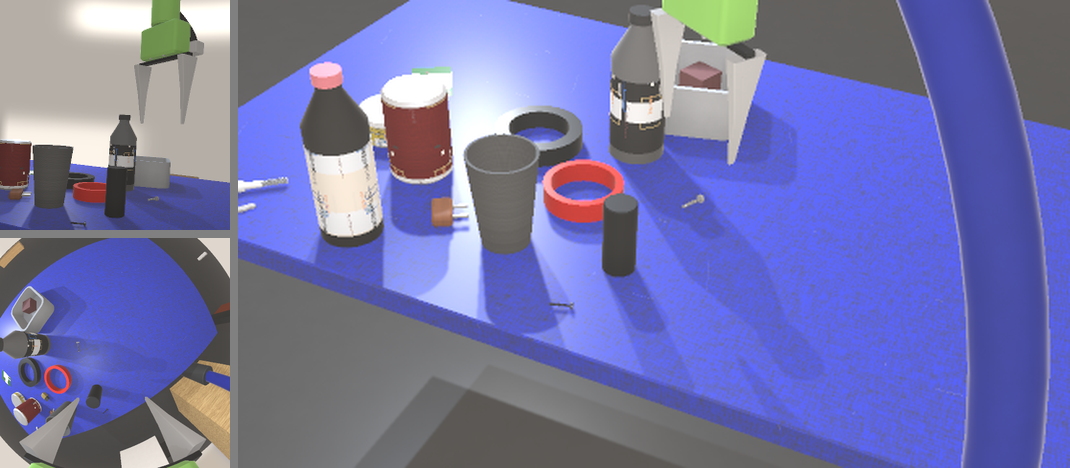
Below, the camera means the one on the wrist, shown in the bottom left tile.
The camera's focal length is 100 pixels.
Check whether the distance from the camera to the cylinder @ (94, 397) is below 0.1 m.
No
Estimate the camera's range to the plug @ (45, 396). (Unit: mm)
Approx. 284 mm
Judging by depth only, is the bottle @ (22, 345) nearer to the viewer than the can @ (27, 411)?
Yes
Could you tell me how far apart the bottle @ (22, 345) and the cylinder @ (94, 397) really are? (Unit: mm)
Approx. 207 mm
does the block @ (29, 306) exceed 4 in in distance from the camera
Yes
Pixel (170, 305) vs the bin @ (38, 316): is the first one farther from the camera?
Yes
